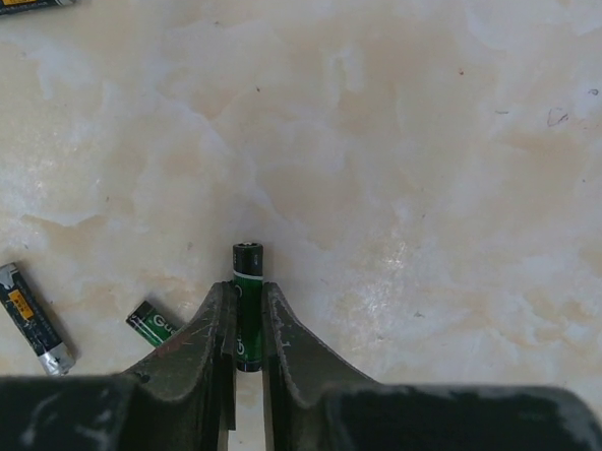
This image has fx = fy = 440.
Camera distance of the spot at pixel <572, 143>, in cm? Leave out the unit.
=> 15
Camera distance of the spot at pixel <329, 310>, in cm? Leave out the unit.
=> 15
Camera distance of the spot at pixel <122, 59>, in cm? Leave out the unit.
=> 14
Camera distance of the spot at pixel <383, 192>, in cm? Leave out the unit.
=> 15
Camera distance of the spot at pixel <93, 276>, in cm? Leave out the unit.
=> 15
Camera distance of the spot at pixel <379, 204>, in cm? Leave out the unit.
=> 15
